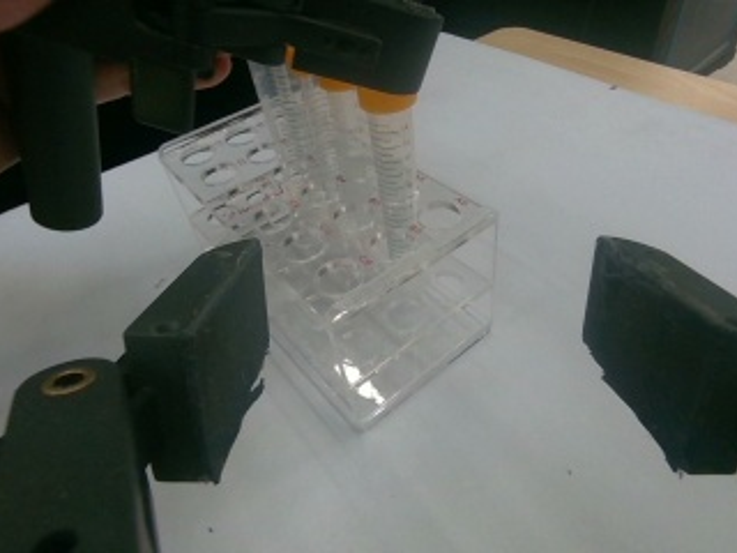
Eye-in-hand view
Prompt: what is distance of the spot at pixel (719, 28) to the camera
Give it in centimetres. Format: JSON
Response: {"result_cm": 148.2}

Prompt: what is distance of the spot at pixel (134, 217) to the camera
Give it in centimetres. Format: JSON
Response: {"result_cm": 33.9}

Prompt: what is distance of the spot at pixel (272, 144) to the camera
Give it in centimetres. Format: JSON
Response: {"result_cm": 24.9}

Prompt: what is distance of the spot at pixel (542, 256) to the camera
Give it in centimetres. Format: JSON
Response: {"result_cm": 26.7}

